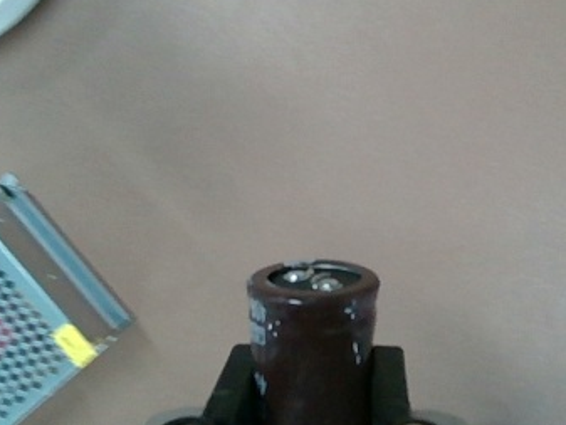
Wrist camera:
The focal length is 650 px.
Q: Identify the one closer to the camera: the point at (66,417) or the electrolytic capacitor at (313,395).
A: That's the electrolytic capacitor at (313,395).
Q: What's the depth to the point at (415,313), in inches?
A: Roughly 12.7 inches from the viewpoint.
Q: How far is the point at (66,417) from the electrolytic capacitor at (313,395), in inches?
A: Estimated: 10.2 inches.
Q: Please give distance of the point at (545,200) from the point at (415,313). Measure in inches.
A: approx 3.3 inches
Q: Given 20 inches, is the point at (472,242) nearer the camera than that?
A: Yes.
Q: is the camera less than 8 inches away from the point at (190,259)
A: No.
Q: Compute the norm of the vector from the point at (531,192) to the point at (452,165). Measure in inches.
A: That's roughly 1.6 inches.
